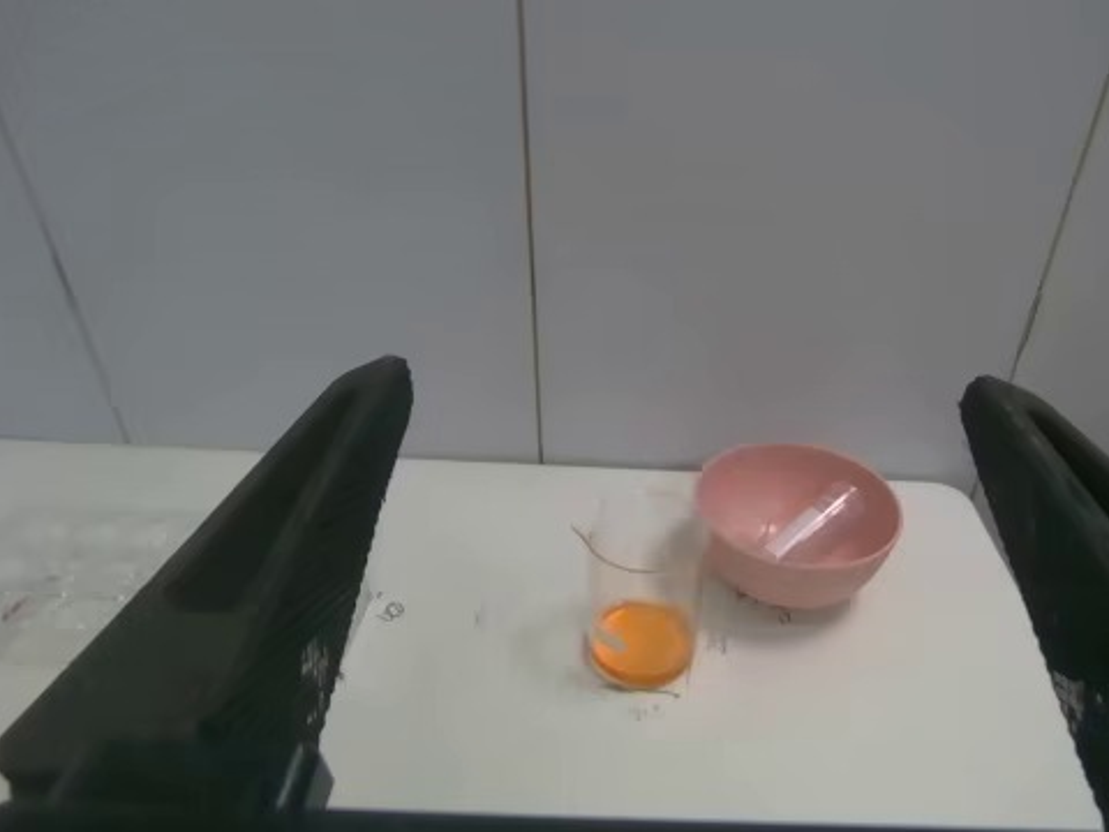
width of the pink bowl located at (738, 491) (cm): 14.0
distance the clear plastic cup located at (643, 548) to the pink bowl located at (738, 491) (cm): 8.8
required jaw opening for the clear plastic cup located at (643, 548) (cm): 7.2
